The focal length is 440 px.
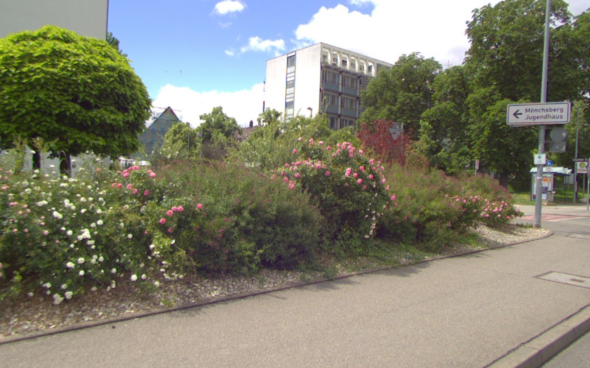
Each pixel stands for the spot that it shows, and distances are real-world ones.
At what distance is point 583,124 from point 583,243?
44.3m

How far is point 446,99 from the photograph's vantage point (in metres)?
45.3

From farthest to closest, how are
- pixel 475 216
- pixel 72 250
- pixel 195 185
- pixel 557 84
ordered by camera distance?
pixel 557 84 > pixel 475 216 > pixel 195 185 > pixel 72 250

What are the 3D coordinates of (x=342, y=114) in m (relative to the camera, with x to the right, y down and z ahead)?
(6.63, -9.49, 63.33)

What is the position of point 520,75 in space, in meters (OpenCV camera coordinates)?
(20.48, -9.57, 42.07)

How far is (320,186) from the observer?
22.9 ft

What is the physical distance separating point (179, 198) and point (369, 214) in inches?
137

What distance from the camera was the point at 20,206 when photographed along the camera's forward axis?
155 inches

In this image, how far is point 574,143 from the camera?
48.2 m

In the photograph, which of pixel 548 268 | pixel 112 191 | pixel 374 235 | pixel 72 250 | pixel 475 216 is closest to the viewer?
pixel 72 250

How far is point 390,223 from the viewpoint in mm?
8332

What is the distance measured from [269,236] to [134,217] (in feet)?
5.77

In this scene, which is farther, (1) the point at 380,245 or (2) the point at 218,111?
(2) the point at 218,111

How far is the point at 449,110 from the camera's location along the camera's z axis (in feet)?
146

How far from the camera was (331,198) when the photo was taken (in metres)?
6.84

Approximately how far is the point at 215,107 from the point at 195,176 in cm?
5367

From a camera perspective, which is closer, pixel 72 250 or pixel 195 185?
pixel 72 250

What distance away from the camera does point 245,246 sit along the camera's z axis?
5519 millimetres

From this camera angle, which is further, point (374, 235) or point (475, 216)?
point (475, 216)

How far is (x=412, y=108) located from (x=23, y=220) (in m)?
51.4

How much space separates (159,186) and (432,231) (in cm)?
543

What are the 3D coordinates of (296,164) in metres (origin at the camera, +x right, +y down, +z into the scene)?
(0.02, -0.30, 7.08)

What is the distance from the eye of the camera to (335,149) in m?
7.31
